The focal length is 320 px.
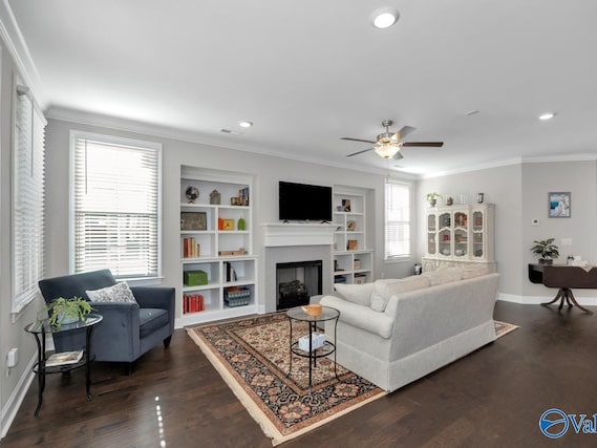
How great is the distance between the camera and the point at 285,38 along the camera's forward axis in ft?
7.35

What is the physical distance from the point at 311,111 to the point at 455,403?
3.09m

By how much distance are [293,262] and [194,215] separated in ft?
5.70

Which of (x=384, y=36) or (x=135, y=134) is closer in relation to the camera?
(x=384, y=36)

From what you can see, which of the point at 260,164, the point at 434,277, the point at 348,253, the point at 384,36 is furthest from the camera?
the point at 348,253

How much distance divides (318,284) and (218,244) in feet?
6.17

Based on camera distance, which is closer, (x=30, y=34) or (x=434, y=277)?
(x=30, y=34)

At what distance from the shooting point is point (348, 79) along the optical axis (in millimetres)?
2813

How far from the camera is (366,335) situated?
2.76 m

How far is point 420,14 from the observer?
76.1 inches

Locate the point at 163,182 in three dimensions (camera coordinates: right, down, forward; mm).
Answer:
(-1797, -560, 4360)

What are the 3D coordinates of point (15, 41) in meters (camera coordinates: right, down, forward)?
(-1.99, -1.28, 2.35)

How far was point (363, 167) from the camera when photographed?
20.8ft

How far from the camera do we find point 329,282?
5.75 metres

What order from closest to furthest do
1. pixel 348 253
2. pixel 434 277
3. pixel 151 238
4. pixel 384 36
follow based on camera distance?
pixel 384 36, pixel 434 277, pixel 151 238, pixel 348 253

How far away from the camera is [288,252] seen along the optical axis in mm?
5314

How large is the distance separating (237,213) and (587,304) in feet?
20.3

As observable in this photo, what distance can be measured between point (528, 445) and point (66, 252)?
459 centimetres

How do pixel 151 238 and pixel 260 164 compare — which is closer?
pixel 151 238

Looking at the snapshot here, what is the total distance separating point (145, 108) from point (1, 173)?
5.50 ft

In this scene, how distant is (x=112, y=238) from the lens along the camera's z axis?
4.08 metres

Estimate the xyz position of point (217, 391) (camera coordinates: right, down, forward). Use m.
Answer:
(-0.66, 1.39, 2.69)

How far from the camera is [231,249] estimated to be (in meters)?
5.25
